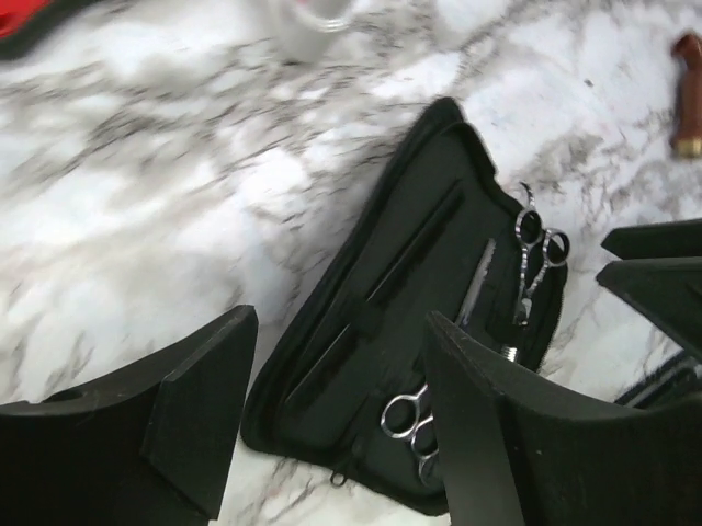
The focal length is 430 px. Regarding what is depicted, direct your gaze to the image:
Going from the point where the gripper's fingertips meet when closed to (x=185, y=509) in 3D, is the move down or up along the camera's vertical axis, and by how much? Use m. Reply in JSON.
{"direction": "down", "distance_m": 0.033}

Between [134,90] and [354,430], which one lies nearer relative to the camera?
[134,90]

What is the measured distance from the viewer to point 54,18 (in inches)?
7.76

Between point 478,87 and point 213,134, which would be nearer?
point 213,134

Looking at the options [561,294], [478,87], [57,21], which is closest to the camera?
[57,21]

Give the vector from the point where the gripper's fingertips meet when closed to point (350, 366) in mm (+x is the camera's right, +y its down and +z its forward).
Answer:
(4, 40, 108)

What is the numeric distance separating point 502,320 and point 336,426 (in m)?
0.137

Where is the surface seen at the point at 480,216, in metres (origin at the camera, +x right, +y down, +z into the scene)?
(0.087, -0.036, 0.294)

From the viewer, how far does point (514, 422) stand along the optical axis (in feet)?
0.222

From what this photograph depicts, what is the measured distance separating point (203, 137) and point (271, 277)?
84mm

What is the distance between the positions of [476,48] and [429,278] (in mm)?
166

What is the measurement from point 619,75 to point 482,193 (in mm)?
183

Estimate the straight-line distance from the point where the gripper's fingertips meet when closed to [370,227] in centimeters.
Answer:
11.5

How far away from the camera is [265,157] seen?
0.798 feet

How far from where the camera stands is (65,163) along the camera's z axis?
0.676ft

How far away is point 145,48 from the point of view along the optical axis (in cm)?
21.8

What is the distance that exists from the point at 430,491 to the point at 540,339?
0.133m

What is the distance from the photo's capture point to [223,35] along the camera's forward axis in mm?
233

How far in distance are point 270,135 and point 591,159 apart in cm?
25.8

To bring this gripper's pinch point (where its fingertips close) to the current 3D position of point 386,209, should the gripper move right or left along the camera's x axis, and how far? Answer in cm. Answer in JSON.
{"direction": "right", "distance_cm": 2.6}

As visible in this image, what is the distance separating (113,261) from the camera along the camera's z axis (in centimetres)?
21.5

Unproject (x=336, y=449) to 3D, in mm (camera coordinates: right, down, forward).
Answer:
(-11, 109, 258)

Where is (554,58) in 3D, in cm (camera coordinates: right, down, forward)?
(15.4, -16.1, 32.6)

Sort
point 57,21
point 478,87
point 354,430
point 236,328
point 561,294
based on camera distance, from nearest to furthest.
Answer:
1. point 236,328
2. point 57,21
3. point 354,430
4. point 478,87
5. point 561,294

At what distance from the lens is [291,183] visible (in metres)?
0.249

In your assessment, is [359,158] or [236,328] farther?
[359,158]

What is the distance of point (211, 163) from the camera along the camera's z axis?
232 mm
